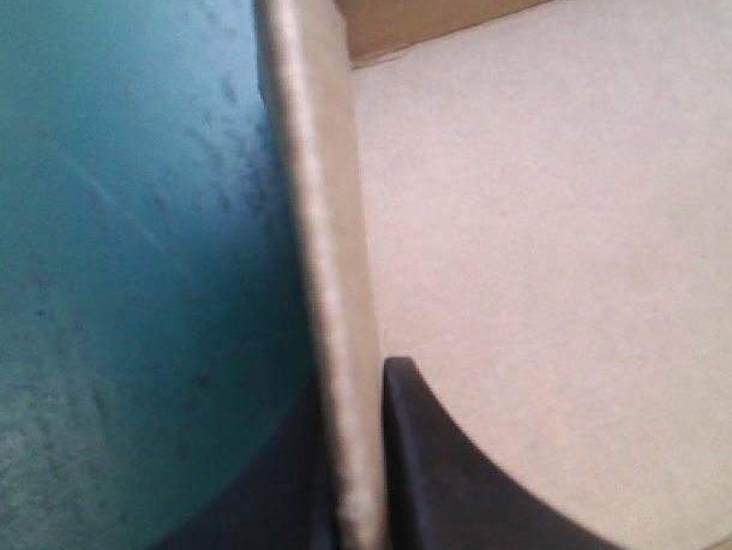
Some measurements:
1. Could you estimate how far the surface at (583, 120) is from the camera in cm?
It's roughly 17.2 cm from the lens.
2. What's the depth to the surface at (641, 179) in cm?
17.7 cm, roughly.
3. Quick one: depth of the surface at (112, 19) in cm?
Depth: 15.3 cm.
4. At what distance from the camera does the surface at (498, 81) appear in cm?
Estimated at 16.7 cm.
